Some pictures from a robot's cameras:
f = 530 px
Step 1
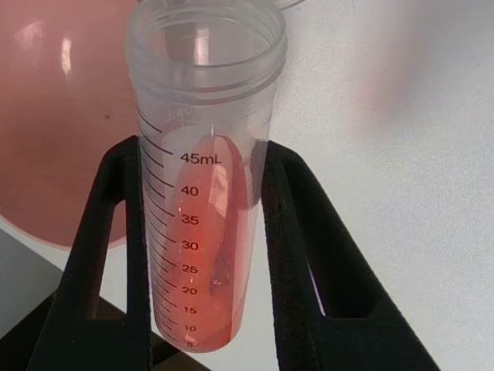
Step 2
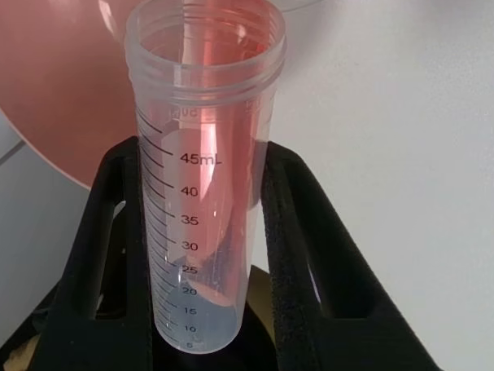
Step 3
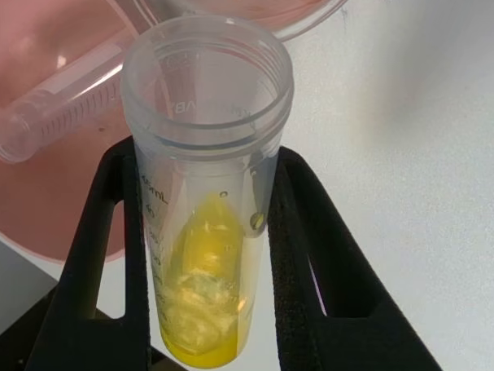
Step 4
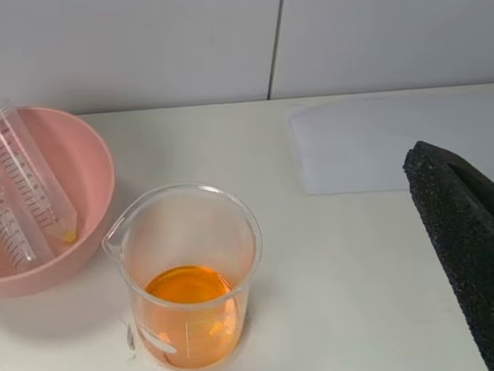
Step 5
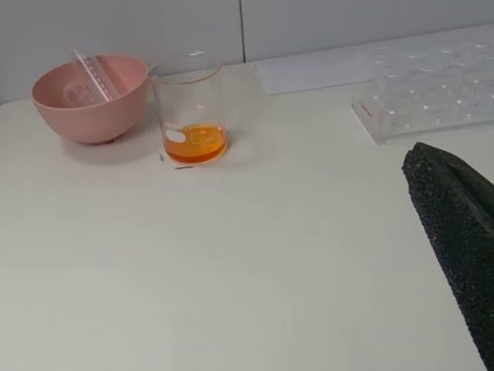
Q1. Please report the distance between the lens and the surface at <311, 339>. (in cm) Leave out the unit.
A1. 41.5

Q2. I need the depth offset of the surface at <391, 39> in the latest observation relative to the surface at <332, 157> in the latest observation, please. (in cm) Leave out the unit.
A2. 22.8

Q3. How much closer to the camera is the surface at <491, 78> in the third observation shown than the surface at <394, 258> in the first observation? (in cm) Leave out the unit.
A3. 5.2

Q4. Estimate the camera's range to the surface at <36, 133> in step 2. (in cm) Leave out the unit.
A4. 27.8

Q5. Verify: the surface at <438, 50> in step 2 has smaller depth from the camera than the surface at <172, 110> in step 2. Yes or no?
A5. no

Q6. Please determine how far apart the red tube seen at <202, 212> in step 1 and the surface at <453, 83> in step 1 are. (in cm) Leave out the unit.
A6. 15.7

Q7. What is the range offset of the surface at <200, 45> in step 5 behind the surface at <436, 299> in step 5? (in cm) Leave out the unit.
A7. 33.0

